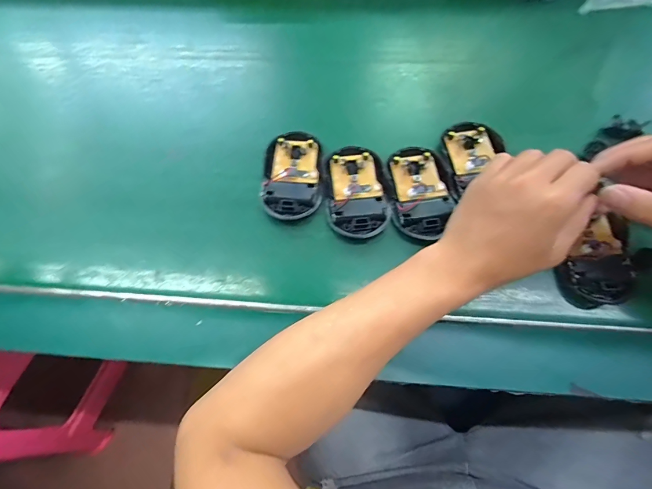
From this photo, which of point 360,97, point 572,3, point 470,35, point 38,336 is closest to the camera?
point 38,336

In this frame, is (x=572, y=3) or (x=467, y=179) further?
(x=572, y=3)

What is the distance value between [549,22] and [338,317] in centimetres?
43.2

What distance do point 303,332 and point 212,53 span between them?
0.35 meters

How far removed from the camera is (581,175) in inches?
10.55

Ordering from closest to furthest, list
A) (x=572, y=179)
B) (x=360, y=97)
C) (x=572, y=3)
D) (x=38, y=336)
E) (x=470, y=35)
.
(x=572, y=179) → (x=38, y=336) → (x=572, y=3) → (x=470, y=35) → (x=360, y=97)

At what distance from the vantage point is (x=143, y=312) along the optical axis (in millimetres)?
324

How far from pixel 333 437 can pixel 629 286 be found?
1.101 ft

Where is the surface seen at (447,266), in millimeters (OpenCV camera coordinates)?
(90, 16, 282)

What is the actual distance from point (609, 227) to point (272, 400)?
1.068 feet

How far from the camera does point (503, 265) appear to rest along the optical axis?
271 mm

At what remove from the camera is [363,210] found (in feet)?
1.14

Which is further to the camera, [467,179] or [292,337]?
[467,179]

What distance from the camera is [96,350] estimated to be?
0.31m

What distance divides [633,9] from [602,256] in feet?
0.85

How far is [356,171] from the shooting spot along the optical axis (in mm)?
367

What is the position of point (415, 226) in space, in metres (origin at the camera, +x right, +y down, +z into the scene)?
(0.081, -0.017, 0.341)

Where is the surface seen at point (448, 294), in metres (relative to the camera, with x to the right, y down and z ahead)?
(0.089, 0.036, 0.274)

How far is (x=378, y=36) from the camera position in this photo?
0.51 metres

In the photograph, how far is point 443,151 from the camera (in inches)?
14.49

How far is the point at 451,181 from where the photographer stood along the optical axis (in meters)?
0.36

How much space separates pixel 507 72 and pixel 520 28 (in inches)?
2.35

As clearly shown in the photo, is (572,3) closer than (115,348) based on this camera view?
No
